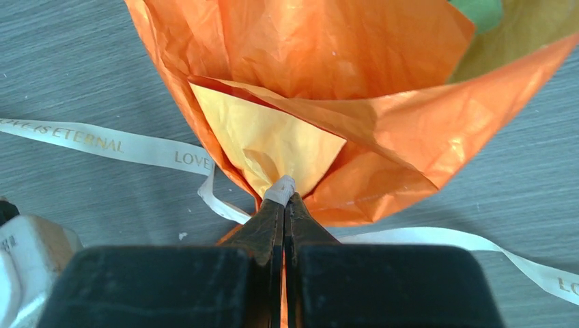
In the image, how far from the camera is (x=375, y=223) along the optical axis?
0.248m

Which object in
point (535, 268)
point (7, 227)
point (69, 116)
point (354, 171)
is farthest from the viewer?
point (69, 116)

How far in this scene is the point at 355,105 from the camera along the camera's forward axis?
13.3 cm

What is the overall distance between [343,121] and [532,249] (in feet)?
0.703

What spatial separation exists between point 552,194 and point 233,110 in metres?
0.246

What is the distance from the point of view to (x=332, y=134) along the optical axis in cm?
16.9

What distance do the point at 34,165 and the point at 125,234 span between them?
107mm

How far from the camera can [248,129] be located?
0.175m

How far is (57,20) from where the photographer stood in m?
0.242

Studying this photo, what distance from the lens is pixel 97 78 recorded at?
0.818 feet

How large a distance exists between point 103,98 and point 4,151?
0.398 ft

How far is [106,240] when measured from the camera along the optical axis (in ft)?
0.944

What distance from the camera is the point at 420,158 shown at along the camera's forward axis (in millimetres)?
139

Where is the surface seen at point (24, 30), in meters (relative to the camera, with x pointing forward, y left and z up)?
(0.247, 0.225, 0.114)

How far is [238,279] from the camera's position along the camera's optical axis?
35mm

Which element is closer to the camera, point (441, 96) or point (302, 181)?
point (441, 96)

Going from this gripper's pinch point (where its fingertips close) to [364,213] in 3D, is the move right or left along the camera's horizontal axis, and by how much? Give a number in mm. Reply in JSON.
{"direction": "right", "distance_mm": 46}

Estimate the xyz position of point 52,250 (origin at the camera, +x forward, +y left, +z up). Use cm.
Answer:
(10.9, 8.9, -3.2)

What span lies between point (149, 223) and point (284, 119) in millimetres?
187

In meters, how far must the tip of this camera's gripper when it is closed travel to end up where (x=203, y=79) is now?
0.092

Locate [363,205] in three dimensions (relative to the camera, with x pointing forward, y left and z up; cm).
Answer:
(17.3, -4.2, -2.4)

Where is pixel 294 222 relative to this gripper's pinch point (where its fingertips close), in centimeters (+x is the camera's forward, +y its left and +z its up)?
(-5.0, -0.4, -0.3)

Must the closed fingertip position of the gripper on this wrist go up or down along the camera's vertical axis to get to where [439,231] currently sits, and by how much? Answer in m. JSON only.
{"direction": "down", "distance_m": 0.038}

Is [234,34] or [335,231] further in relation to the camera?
[335,231]

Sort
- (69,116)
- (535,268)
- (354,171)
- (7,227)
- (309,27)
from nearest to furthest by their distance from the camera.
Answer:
(7,227), (354,171), (309,27), (535,268), (69,116)

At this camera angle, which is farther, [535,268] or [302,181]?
[535,268]

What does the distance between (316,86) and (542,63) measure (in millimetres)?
127
